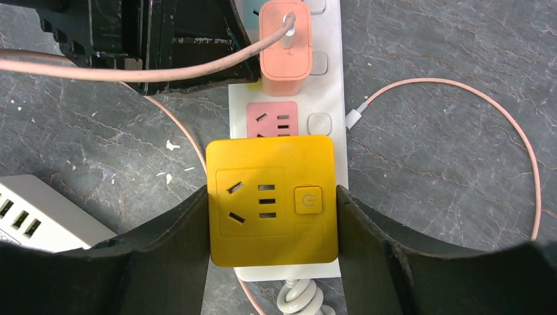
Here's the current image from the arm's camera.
**Depth estimate for the pink charger plug at pixel x=285, y=42, please. Reply in plain English.**
Measured from the camera, the pink charger plug at pixel x=285, y=42 is 146 mm away.

**Estimate how far from the lens the white power strip at pixel x=328, y=85 is. Reply in plain English.**
From the viewpoint of this photo, the white power strip at pixel x=328, y=85 is 211 mm away.

**Tell which is farther away: the surface at x=218, y=73 or the yellow cube adapter at pixel x=271, y=200. Reply in plain English.**
Of the surface at x=218, y=73 and the yellow cube adapter at pixel x=271, y=200, the one with the larger depth is the surface at x=218, y=73.

**Depth reading at the surface at x=94, y=115? Reply in plain English.**
The surface at x=94, y=115 has a depth from the camera of 216 mm.

**Which one is more in the foreground, the surface at x=209, y=213 or the surface at x=96, y=52? Reply in plain English.**
Comparing how far the surface at x=209, y=213 and the surface at x=96, y=52 are from the camera, the nearer is the surface at x=96, y=52.

**The surface at x=309, y=197 — depth? Reply in plain English.**
Along the camera's viewing axis, the surface at x=309, y=197 is 126 mm out.

**Not the pixel distance, the real one: how far is the white power strip at pixel x=328, y=85 from the yellow cube adapter at pixel x=271, y=200? Reply in plain English.**
A straight line from the white power strip at pixel x=328, y=85 to the yellow cube adapter at pixel x=271, y=200 would be 119 mm long.

**How far is the surface at x=347, y=278 from me, looking through this camera? Reply in plain English.**
In camera coordinates, the surface at x=347, y=278 has a depth of 117 mm.

